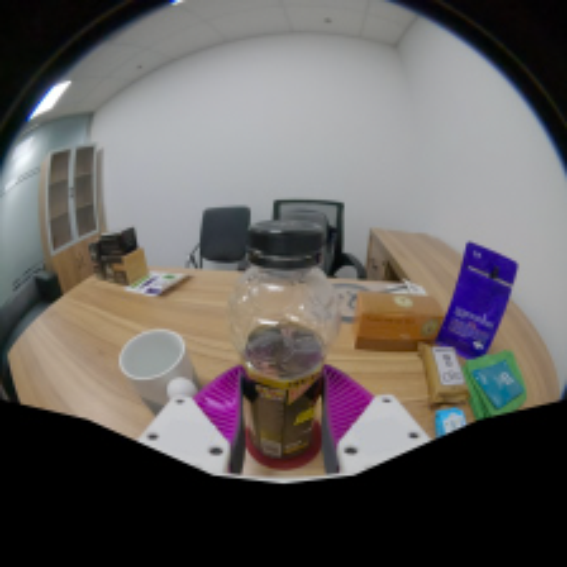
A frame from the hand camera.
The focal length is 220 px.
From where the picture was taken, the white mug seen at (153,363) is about 0.246 m away.
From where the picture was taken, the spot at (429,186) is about 1.183 m away.
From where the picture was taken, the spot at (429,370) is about 0.259 m away.
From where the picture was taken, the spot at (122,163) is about 1.593 m away.
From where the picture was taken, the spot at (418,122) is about 1.081 m away.
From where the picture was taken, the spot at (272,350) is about 0.099 m away.
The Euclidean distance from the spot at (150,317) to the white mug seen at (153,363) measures 0.215 m.
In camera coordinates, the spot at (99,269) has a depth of 0.583 m.
